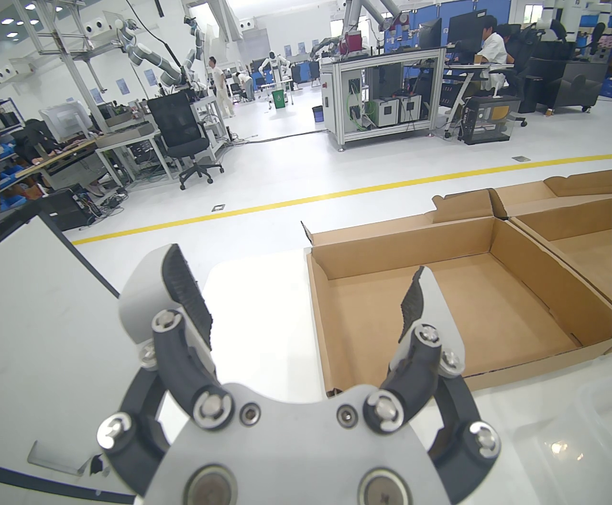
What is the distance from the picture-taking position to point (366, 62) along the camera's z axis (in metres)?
2.382

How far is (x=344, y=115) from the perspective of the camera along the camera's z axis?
106.54 inches

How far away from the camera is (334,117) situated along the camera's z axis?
2.737 metres

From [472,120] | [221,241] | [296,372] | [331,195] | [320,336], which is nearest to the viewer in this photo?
[320,336]

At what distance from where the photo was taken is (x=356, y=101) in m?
2.686

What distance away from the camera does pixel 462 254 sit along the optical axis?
1.270ft

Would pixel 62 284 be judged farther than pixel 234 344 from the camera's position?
Yes

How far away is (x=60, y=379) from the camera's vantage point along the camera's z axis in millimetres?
373

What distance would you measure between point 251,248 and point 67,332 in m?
1.328

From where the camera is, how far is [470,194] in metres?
0.423

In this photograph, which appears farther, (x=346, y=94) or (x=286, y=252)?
(x=346, y=94)

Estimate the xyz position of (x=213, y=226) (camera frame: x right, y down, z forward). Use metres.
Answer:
(-0.761, -0.262, 2.031)

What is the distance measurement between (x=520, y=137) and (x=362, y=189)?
2.083 metres

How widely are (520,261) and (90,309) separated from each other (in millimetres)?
796

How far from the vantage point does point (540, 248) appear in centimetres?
29.0

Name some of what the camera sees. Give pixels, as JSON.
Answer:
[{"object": "white panel", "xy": [43, 334]}]

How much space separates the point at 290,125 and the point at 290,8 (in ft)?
8.736

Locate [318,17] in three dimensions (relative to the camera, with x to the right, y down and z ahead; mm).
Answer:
(394, -4767, 4268)
